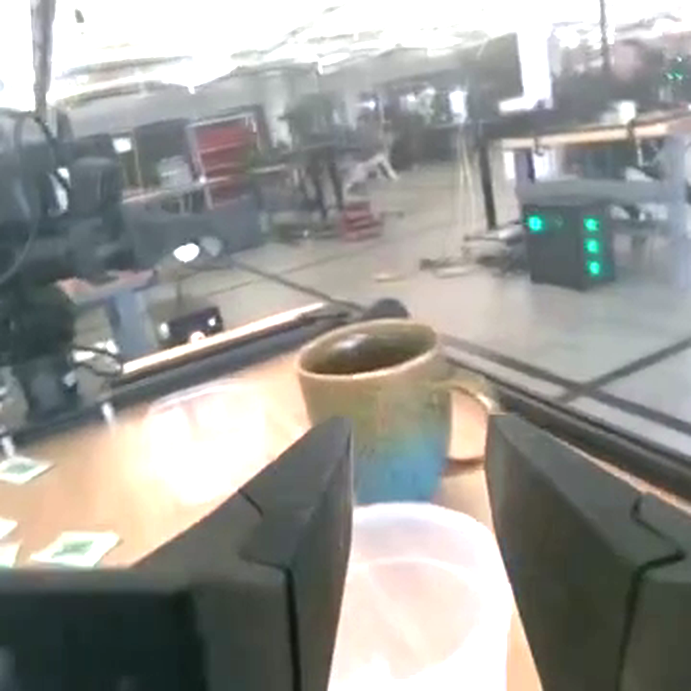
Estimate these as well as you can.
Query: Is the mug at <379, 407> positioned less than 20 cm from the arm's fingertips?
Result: no
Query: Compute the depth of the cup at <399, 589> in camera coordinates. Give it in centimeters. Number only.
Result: 29.5
